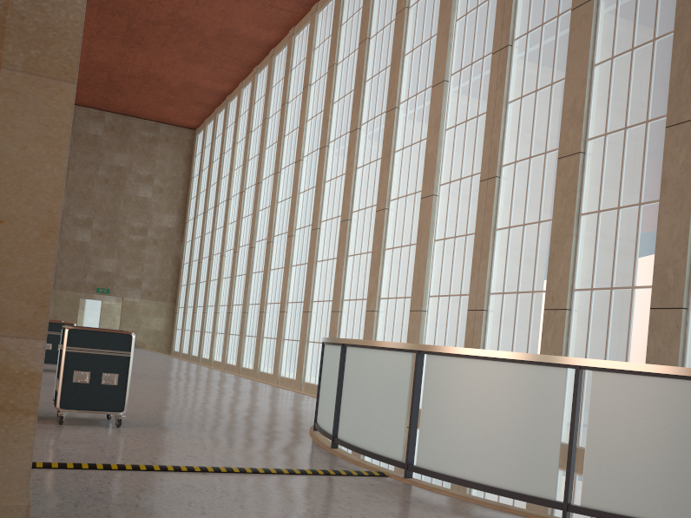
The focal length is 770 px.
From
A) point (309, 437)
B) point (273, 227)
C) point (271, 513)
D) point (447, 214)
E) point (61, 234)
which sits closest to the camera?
point (271, 513)

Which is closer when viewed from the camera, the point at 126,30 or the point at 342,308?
the point at 342,308

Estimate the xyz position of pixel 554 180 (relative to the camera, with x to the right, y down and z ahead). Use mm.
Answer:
(4894, -1825, 18008)

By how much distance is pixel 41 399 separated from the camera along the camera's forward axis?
1532cm

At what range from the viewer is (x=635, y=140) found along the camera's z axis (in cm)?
1567

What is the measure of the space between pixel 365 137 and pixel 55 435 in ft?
66.1

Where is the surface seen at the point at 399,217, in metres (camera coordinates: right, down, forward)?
(1.80, -1.36, 25.46)

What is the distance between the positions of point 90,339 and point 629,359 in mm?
9985

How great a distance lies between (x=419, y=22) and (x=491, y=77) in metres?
6.12

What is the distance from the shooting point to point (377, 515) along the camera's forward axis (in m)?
7.45

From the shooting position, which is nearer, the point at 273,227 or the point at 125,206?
the point at 273,227

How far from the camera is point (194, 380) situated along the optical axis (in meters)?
26.0

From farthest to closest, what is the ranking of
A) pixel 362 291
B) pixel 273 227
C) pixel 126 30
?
pixel 126 30 → pixel 273 227 → pixel 362 291

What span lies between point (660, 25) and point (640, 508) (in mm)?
11303

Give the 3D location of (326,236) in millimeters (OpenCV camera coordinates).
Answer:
(-752, -903, 31572)

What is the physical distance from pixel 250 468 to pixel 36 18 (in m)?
5.49

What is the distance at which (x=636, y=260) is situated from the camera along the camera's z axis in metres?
15.1

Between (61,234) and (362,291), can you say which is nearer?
(362,291)

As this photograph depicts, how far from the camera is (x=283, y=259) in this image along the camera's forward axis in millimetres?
36509

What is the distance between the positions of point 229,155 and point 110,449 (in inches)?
1624

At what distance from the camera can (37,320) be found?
6.14m

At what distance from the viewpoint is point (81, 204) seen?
190 ft

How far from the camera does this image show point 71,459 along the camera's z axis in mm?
9022
